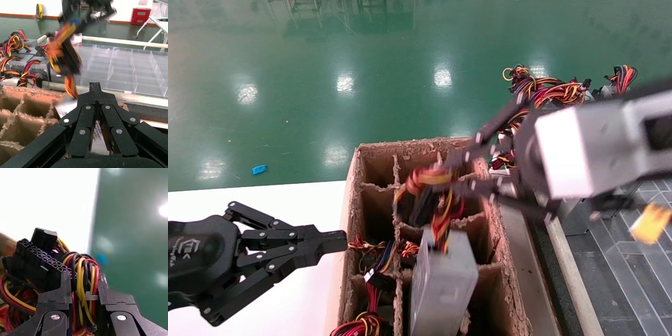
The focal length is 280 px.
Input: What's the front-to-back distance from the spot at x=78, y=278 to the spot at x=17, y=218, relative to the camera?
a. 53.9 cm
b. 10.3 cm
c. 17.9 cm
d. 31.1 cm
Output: a.
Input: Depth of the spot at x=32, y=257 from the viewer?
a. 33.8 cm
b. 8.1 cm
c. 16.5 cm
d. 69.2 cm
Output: c.
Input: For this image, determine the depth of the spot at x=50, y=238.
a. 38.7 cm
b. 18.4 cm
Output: b.
